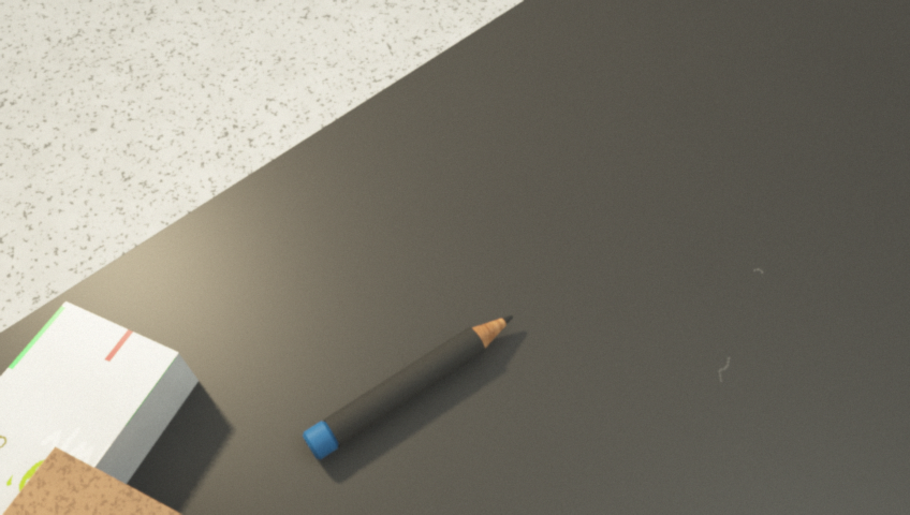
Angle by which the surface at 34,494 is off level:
14°
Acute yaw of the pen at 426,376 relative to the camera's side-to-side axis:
36°
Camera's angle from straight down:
34°
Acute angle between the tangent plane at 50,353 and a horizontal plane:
0°
